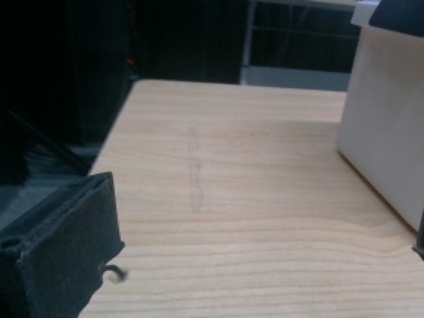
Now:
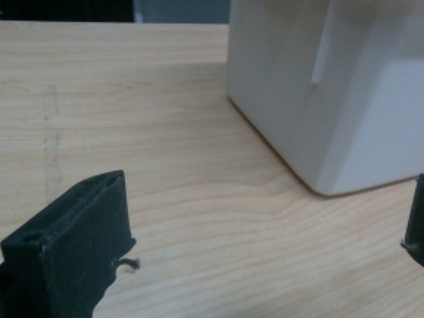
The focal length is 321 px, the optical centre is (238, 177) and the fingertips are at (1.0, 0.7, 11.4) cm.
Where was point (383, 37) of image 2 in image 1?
out of view
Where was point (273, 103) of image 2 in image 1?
[387, 155]
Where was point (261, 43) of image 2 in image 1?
[380, 103]
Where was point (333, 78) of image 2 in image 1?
out of view
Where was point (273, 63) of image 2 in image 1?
[391, 120]
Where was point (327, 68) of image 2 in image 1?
out of view
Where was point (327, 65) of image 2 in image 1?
out of view
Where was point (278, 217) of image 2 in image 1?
[389, 256]
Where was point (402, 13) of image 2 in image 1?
out of view
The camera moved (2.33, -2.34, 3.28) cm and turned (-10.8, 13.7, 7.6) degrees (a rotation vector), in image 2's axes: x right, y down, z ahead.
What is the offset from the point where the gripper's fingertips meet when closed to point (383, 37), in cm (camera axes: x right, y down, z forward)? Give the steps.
Same point in image 1: out of view, so can't triangulate
Depth by eye ≈ 13.9 cm
Right of the camera = (x − centre x) × depth ÷ focal length = (383 − 238) × 13.9 ÷ 321 = 6.3 cm
Down from the camera = (y − centre y) × depth ÷ focal length = (37 − 177) × 13.9 ÷ 321 = -6.1 cm
Offset = (right, down, depth) − fingertips = (6.3, -6.1, 13.9) − (1.0, 0.7, 11.4) = (5.3, -6.8, 2.5) cm
Would closing now pinch that exact spot? no
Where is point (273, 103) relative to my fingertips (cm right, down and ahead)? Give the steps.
Same point in image 1: (387, 155)
Lens distortion: small, but the parallax is too slight for a reliable depth
Depth by eye ≈ 22.1 cm
Right of the camera = (x − centre x) × depth ÷ focal length = (273 − 238) × 22.1 ÷ 321 = 2.4 cm
Down from the camera = (y − centre y) × depth ÷ focal length = (103 − 177) × 22.1 ÷ 321 = -5.1 cm
Offset = (right, down, depth) − fingertips = (2.4, -5.1, 22.1) − (1.0, 0.7, 11.4) = (1.4, -5.8, 10.7) cm
Would closing now pinch that exact spot? no
